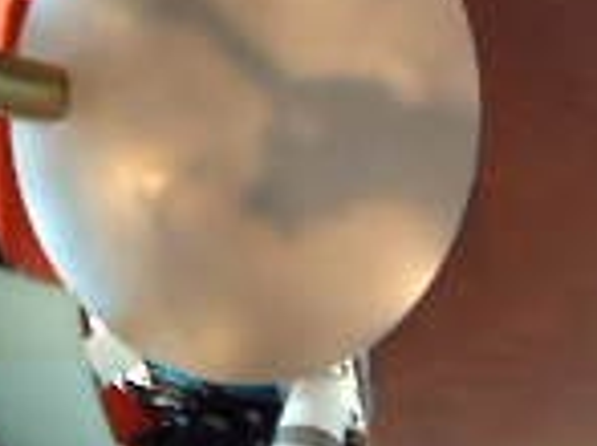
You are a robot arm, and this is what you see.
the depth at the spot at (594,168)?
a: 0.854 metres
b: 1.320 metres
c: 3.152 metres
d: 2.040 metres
a: 0.854 metres
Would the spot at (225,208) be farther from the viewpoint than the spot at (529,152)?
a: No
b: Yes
a: No
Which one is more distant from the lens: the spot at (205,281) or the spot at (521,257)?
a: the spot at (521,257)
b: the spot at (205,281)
a: the spot at (521,257)
